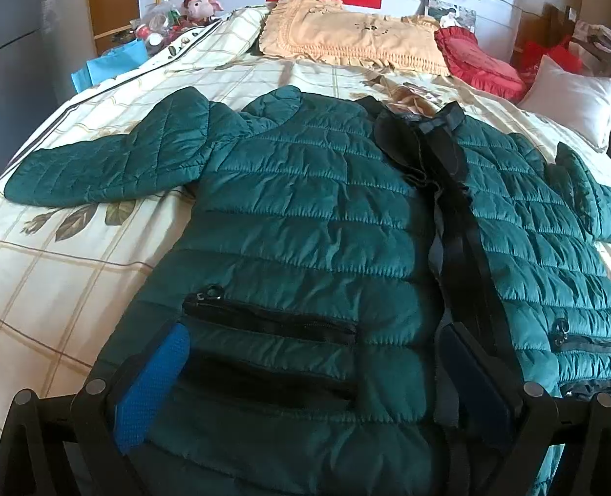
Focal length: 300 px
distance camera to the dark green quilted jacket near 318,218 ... 0.24 meters
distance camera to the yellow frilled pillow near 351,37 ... 0.83 meters
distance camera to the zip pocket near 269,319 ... 0.18 meters
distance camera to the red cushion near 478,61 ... 0.79 meters
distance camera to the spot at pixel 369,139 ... 0.32 meters
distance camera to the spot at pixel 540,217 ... 0.26 meters
